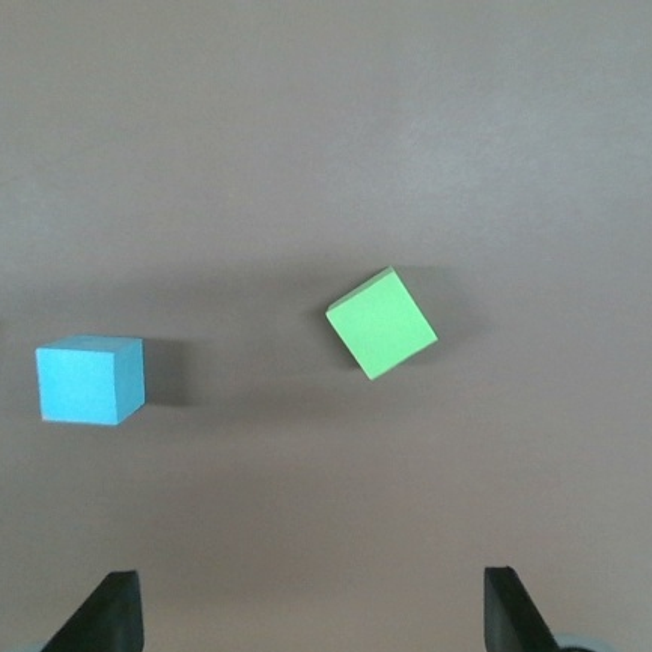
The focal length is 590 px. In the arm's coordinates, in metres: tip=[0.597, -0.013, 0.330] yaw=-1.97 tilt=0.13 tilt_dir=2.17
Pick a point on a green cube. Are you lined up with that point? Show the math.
Green cube: at (380, 322)
Spot straight below the gripper: (361, 359)
Gap right in the picture: about 0.014 m
Gap up in the picture: about 0.028 m
Picture right, in the arm's axes = (cos(yaw), sin(yaw)) = (cos(-1.97), sin(-1.97)) = (-0.389, -0.921)
Picture up, in the arm's axes = (-sin(yaw), cos(yaw)) = (0.921, -0.389)
Move = gap right * picture right + gap up * picture up = 0.014 * (-0.389, -0.921) + 0.028 * (0.921, -0.389) = (0.020, -0.024) m
Target = tip + move = (0.597, -0.013) + (0.020, -0.024) = (0.617, -0.037) m
Length of the move = sqrt(0.020^2 + (-0.024)^2) = 0.031 m
Lined up (within 0.02 m)? 0.031 >= 0.02, so no
